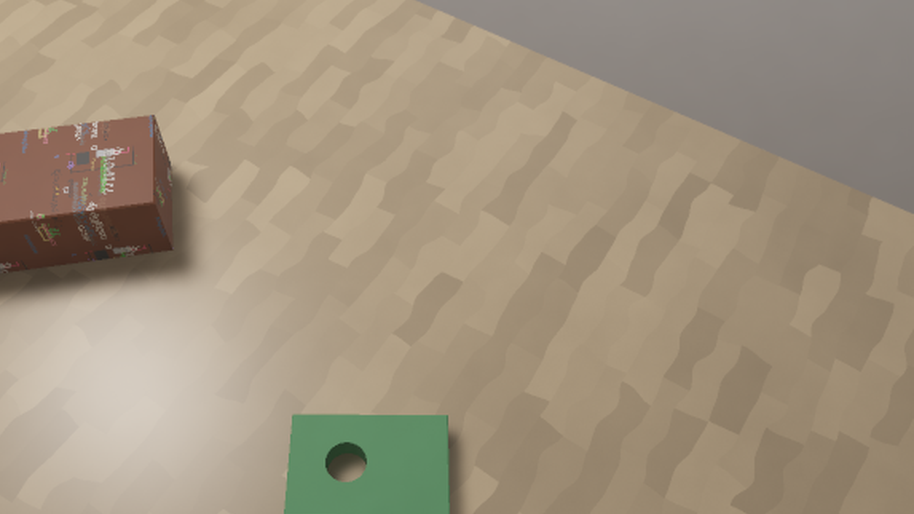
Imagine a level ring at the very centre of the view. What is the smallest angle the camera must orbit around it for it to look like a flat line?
55°
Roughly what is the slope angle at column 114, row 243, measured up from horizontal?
90°
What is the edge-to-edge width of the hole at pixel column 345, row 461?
1.7 centimeters
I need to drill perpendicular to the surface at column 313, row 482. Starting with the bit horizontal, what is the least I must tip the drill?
90°
